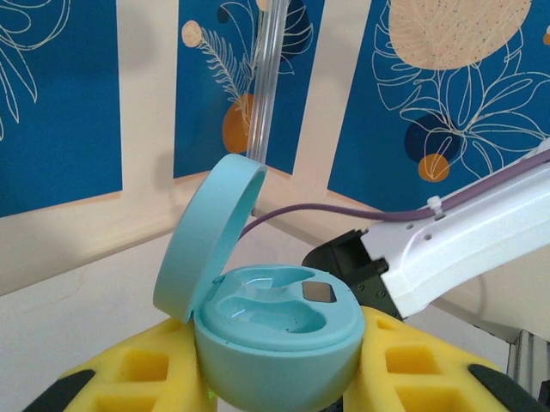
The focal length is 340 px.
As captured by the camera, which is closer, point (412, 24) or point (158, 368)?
point (158, 368)

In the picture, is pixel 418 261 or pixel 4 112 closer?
pixel 418 261

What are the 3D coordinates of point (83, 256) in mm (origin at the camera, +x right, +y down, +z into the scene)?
(-380, 101, 665)

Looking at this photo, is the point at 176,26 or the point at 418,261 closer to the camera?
the point at 418,261

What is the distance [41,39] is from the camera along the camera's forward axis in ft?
1.601

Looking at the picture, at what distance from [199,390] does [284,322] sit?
2.3 centimetres

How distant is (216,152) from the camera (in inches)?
33.92

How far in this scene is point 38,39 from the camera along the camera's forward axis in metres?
0.484

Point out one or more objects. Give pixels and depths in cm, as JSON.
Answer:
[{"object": "pale blue charging case", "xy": [275, 344], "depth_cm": 6.5}]

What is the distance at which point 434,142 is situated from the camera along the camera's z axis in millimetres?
695

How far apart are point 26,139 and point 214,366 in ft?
1.960

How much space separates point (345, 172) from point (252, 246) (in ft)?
0.955

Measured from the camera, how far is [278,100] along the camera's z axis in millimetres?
897

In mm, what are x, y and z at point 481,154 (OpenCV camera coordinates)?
(398, -100, 648)

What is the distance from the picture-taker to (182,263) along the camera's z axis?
7.3 centimetres

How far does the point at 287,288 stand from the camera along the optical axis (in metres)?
0.088

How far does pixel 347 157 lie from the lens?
820mm

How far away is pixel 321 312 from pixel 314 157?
82.0cm
